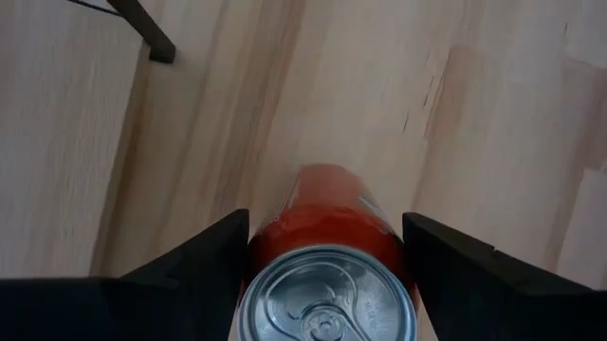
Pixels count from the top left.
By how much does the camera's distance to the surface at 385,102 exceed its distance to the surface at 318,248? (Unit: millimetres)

136 mm

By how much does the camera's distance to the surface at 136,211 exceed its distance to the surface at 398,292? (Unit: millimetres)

113 mm

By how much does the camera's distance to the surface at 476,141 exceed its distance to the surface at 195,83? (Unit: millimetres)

33 mm

